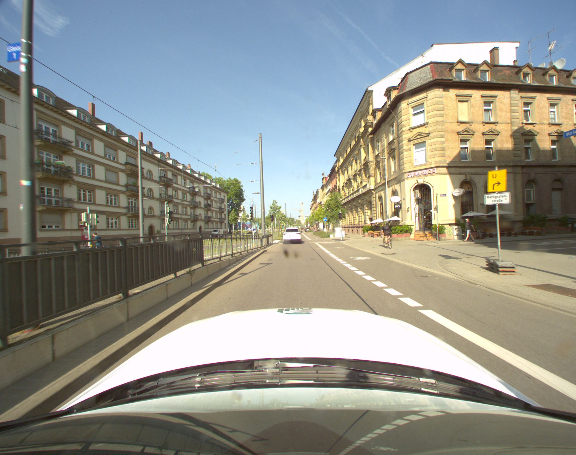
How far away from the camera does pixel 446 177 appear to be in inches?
719

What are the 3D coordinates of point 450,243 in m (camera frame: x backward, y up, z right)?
(-15.75, -1.25, 11.56)

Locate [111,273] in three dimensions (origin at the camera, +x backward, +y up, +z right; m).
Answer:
(-3.26, -0.70, -2.73)

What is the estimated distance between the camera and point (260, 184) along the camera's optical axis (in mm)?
18906

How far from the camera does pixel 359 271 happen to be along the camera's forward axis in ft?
24.0

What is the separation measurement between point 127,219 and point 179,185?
53.6 ft

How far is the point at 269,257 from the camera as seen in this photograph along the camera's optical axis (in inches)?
436

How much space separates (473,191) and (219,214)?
64.1 meters

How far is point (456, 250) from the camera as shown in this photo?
11661 millimetres

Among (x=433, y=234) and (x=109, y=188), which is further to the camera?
(x=109, y=188)

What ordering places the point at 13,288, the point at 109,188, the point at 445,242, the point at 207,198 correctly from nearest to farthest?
the point at 13,288, the point at 445,242, the point at 109,188, the point at 207,198

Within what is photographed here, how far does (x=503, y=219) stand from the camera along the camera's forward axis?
18888 millimetres

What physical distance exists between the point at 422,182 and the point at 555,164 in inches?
496

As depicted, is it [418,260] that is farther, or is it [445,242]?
[445,242]

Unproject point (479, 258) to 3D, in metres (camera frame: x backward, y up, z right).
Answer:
(-8.90, -1.30, 7.75)

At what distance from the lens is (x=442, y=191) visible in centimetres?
1821

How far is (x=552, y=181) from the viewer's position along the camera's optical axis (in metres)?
19.8

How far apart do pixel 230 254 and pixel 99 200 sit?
29.5m

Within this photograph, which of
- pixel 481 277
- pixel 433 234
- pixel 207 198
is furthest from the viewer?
pixel 207 198

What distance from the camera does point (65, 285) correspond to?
2.56 metres

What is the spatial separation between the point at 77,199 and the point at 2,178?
6.34 metres

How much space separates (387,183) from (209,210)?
50.5 meters

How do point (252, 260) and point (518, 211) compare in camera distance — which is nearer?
point (252, 260)
